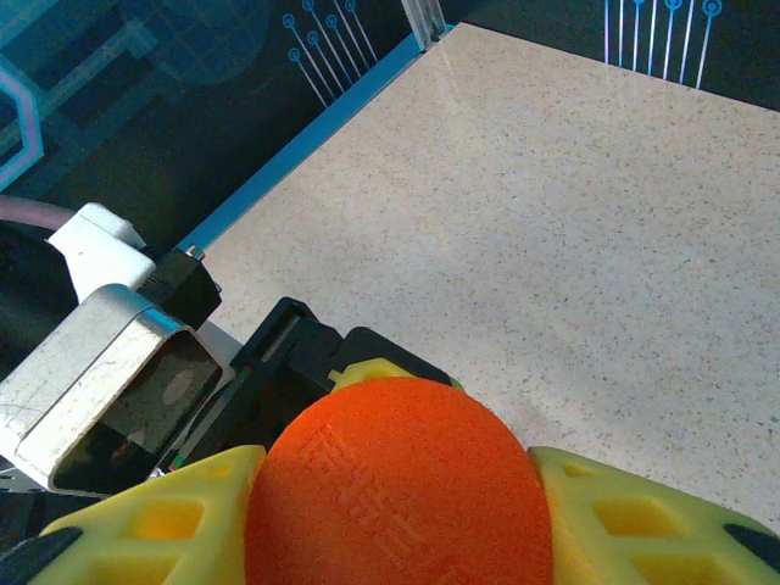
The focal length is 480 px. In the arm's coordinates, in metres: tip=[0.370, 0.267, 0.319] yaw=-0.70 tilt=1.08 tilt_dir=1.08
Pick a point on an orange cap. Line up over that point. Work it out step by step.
Orange cap: at (396, 489)
Going straight down, the gripper lands at: (398, 474)
Gap right in the image: about 0.005 m
Gap up in the image: about -0.006 m
Image right, in the arm's axes = (cos(yaw), sin(yaw)) = (cos(-0.70), sin(-0.70)) = (0.765, -0.644)
Image up, in the arm's axes = (-sin(yaw), cos(yaw)) = (0.644, 0.765)
Move = gap right * image right + gap up * image up = 0.005 * (0.765, -0.644) + (-0.006) * (0.644, 0.765) = (0.000, -0.008) m
Target = tip + move = (0.370, 0.267) + (0.000, -0.008) = (0.370, 0.259) m
Length of the move = sqrt(0.000^2 + (-0.008)^2) = 0.008 m
Lined up already (within 0.02 m)? 0.008 < 0.02, so yes
